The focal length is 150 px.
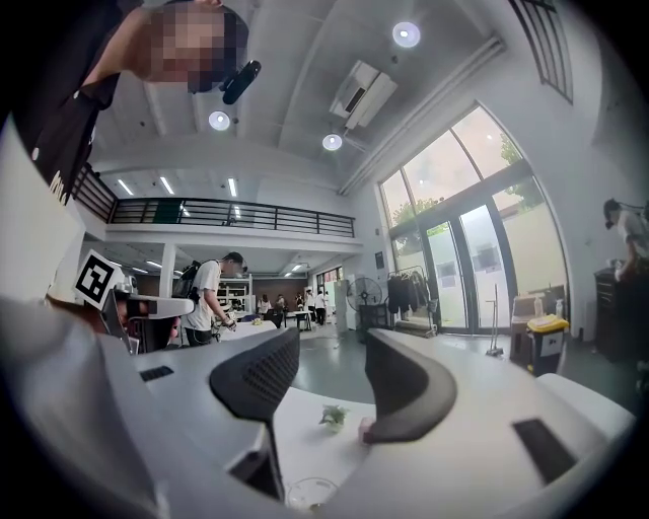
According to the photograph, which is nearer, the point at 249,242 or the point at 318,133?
the point at 249,242

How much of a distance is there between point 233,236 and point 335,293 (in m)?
3.76

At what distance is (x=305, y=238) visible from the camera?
4.11m

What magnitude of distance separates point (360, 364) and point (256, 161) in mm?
6098

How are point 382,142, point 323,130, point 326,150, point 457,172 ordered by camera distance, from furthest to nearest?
1. point 326,150
2. point 323,130
3. point 382,142
4. point 457,172

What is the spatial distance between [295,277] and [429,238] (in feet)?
17.89

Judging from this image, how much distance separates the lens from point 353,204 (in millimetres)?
5390

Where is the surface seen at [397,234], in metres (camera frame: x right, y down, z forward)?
(1.822, -0.560, 3.923)

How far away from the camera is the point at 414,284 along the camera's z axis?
2.91 metres

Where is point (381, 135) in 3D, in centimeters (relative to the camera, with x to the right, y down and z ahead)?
(150.6, -349.8, 362.7)

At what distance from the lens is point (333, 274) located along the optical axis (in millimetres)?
6649

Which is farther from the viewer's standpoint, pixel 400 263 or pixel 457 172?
pixel 400 263

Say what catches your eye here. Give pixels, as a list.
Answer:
- tall windows [472,223]

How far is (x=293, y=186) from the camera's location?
15.860 feet

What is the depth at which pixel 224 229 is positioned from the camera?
3.19 m

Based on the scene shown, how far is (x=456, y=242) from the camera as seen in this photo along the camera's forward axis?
2.53 meters

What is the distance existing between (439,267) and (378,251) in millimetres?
1687

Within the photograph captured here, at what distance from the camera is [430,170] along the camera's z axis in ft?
9.80
